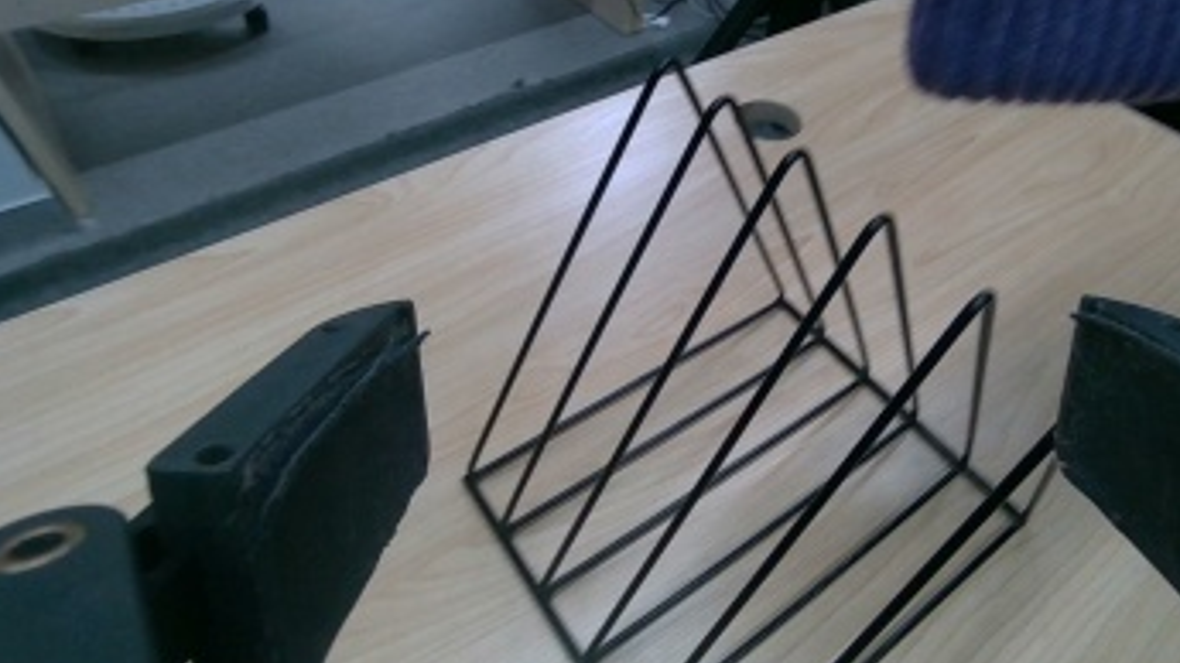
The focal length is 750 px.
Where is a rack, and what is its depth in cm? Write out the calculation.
Location: (733, 493)
Edge pixels: (545, 294), (933, 608)
Apparent span = sqrt((933 - 545)^2 + (608 - 294)^2) = 499 px
Actual span: about 23.7 cm
Depth = focal length * actual span / apparent span = 750 * 23.7 / 499 = 35.6 cm
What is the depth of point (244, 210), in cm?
127.9
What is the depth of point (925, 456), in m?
0.35
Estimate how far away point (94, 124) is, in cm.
140.0
